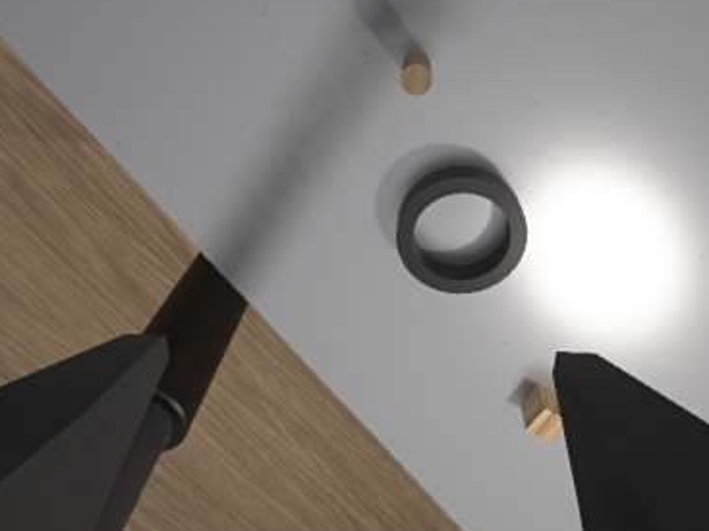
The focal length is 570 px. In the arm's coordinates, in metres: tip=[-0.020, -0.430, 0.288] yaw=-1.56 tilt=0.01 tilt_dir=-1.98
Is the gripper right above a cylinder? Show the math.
Cylinder: pixel (416, 74)
Going straight down, the gripper lands at: (403, 57)
Gap right in the image ≈ 0.009 m
Gap up in the image ≈ -0.002 m
Image right, in the arm's axes = (cos(yaw), sin(yaw)) = (cos(-1.56), sin(-1.56)) = (0.011, -1.000)
Image up, in the arm's axes = (-sin(yaw), cos(yaw)) = (1.000, 0.011)
Move = gap right × image right + gap up × image up = 0.009 × (0.011, -1.000) + (-0.002) × (1.000, 0.011) = (-0.002, -0.009) m
Goal = tip + move = (-0.020, -0.430) + (-0.002, -0.009) = (-0.022, -0.439) m
Distance to move = √((-0.002)² + (-0.009)²) = 0.009 m
Lined up (within 0.02 m)? 0.009 < 0.02, so yes
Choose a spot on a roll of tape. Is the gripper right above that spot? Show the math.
Roll of tape: pixel (460, 273)
Going straight down, the gripper lands at: (403, 57)
Gap right in the image ≈ 0.051 m
Gap up in the image ≈ -0.169 m
Image right, in the arm's axes = (cos(yaw), sin(yaw)) = (cos(-1.56), sin(-1.56)) = (0.011, -1.000)
Image up, in the arm's axes = (-sin(yaw), cos(yaw)) = (1.000, 0.011)
Move = gap right × image right + gap up × image up = 0.051 × (0.011, -1.000) + (-0.169) × (1.000, 0.011) = (-0.168, -0.053) m
Goal = tip + move = (-0.020, -0.430) + (-0.168, -0.053) = (-0.188, -0.483) m
Distance to move = √((-0.168)² + (-0.053)²) = 0.176 m
Lined up (within 0.02 m)? 0.176 ≥ 0.02, so no
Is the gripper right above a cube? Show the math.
Cube: pixel (541, 414)
Going straight down, the gripper lands at: (403, 57)
Gap right in the image ≈ 0.134 m
Gap up in the image ≈ -0.301 m
Image right, in the arm's axes = (cos(yaw), sin(yaw)) = (cos(-1.56), sin(-1.56)) = (0.011, -1.000)
Image up, in the arm's axes = (-sin(yaw), cos(yaw)) = (1.000, 0.011)
Move = gap right × image right + gap up × image up = 0.134 × (0.011, -1.000) + (-0.301) × (1.000, 0.011) = (-0.300, -0.137) m
Goal = tip + move = (-0.020, -0.430) + (-0.300, -0.137) = (-0.320, -0.567) m
Distance to move = √((-0.300)² + (-0.137)²) = 0.330 m
Lined up (within 0.02 m)? 0.330 ≥ 0.02, so no
